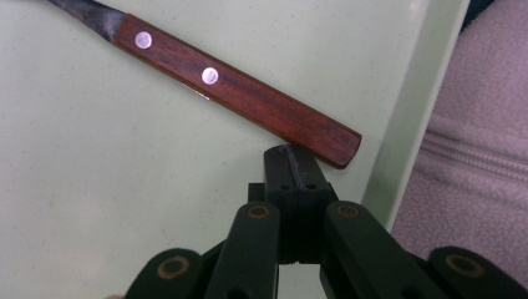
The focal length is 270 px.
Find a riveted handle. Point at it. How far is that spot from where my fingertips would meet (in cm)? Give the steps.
Where the fingertips would meet: at (288, 165), depth ≈ 11.2 cm
Riveted handle: at (268, 107), depth ≈ 10.6 cm
Forward = object depth − fingertip depth = 10.6 − 11.2 = -0.6 cm
Right of the fingertips ≈ -0.8 cm
Down from the fingertips ≈ -2.3 cm
Straight-line distance = √(forward² + right² + down²) = √((-0.6)² + (-0.8)² + (-2.3)²) = 2.5 cm
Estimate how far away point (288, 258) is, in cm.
7.6
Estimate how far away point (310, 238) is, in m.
0.075
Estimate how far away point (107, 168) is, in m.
0.113
